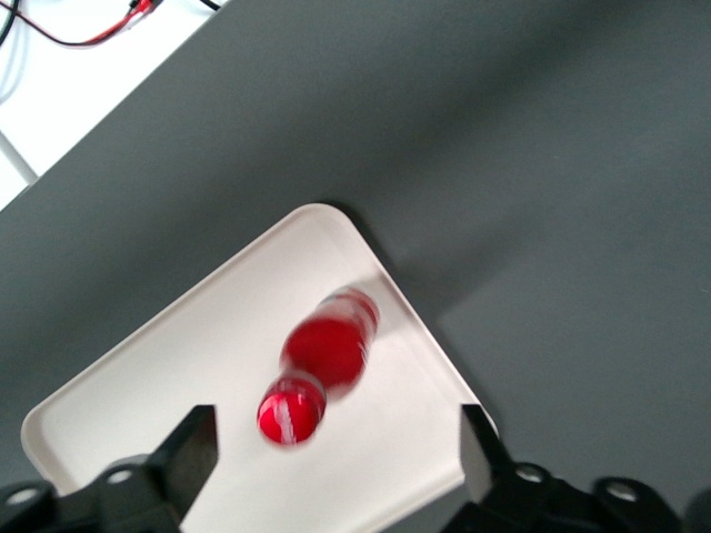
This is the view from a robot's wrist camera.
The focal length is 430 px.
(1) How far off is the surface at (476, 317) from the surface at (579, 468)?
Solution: 159 millimetres
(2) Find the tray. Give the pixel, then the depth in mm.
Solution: (168, 389), 382 millimetres
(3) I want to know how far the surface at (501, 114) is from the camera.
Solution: 336 millimetres
